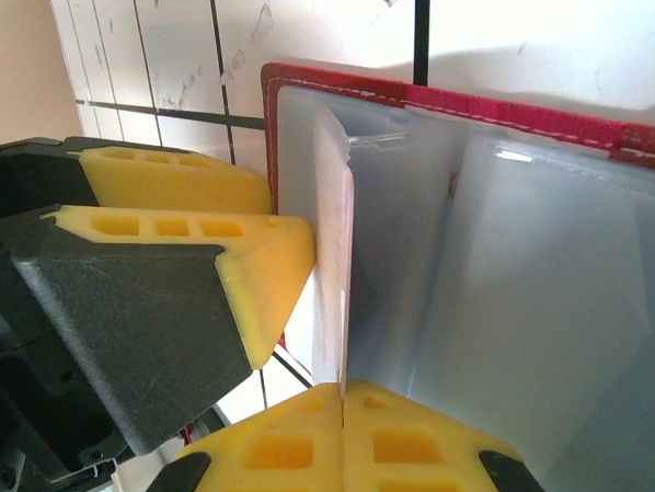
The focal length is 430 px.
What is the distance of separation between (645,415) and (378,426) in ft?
0.134

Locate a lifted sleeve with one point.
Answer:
[335,253]

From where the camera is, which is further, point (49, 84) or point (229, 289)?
point (49, 84)

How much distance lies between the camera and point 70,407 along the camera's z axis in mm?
102

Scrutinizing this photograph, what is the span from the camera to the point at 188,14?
0.570ft

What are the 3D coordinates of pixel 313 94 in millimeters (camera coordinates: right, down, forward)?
(-4, -41, 116)

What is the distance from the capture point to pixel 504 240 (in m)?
0.076

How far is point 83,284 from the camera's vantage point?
82 millimetres

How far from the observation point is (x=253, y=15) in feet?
0.440

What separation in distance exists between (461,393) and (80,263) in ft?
0.270

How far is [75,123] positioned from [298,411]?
0.577 metres

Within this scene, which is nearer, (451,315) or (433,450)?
(433,450)

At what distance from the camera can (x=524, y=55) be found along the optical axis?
7.0cm

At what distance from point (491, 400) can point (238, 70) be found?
130mm

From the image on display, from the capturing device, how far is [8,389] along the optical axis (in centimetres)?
9.1

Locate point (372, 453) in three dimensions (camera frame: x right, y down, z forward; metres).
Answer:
(0.007, 0.030, 0.063)

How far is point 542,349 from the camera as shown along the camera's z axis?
2.98 inches

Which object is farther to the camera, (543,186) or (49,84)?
(49,84)
